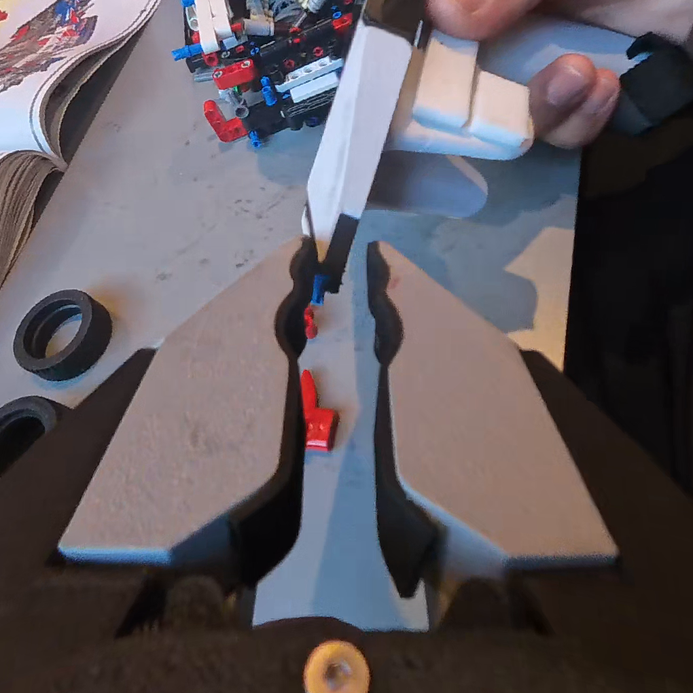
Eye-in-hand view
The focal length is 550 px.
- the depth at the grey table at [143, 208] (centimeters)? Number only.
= 29.2
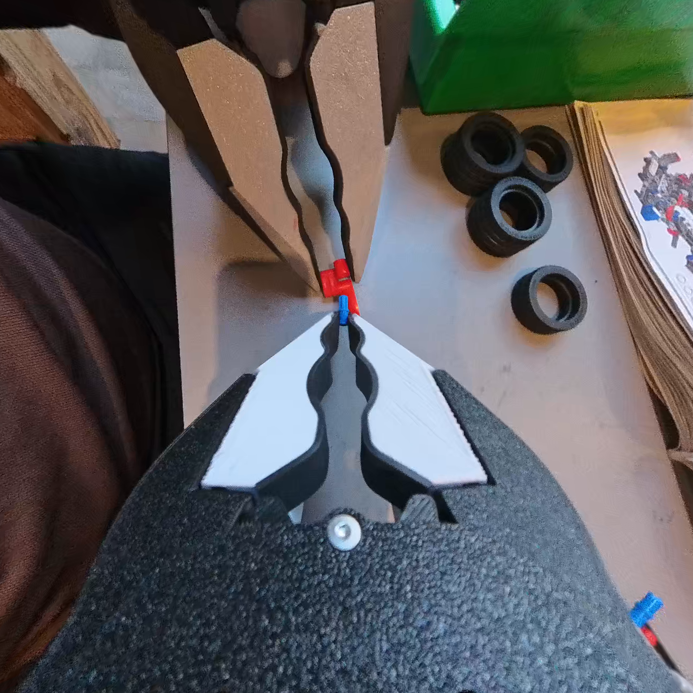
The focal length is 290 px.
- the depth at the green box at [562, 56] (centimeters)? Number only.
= 17.3
